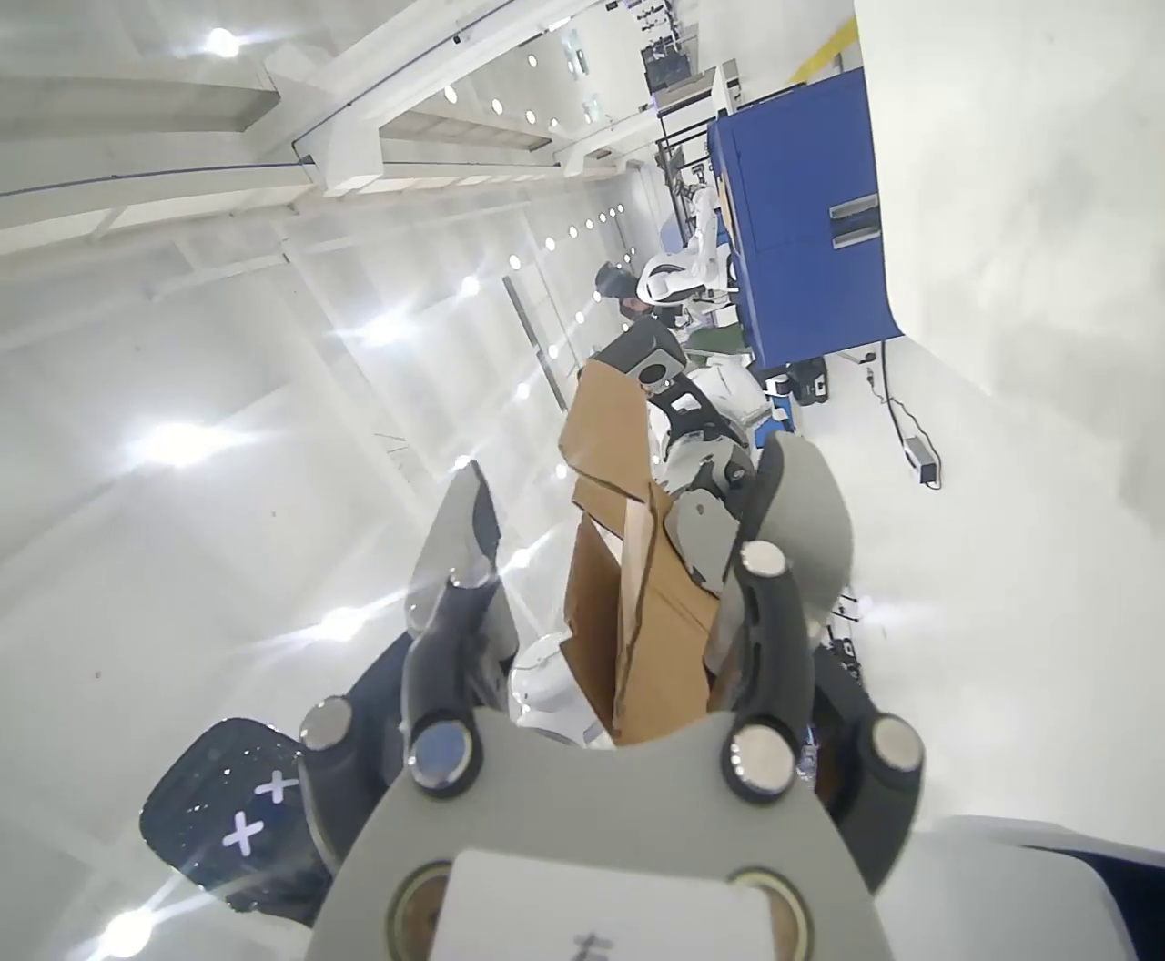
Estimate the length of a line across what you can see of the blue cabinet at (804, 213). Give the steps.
Actual span: about 61.3 cm
Edges: (783, 92), (829, 353)
Apparent span = sqrt((829 - 783)^2 + (353 - 92)^2) = 265 px
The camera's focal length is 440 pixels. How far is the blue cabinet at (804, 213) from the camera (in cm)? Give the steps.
Depth = focal length * actual span / apparent span = 440 * 61.3 / 265 = 101.8 cm
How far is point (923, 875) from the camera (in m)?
0.33
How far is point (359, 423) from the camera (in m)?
4.13
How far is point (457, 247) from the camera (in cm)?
560.1
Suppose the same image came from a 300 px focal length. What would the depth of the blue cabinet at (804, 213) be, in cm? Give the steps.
Depth = focal length * actual span / apparent span = 300 * 61.3 / 265 = 69.4 cm
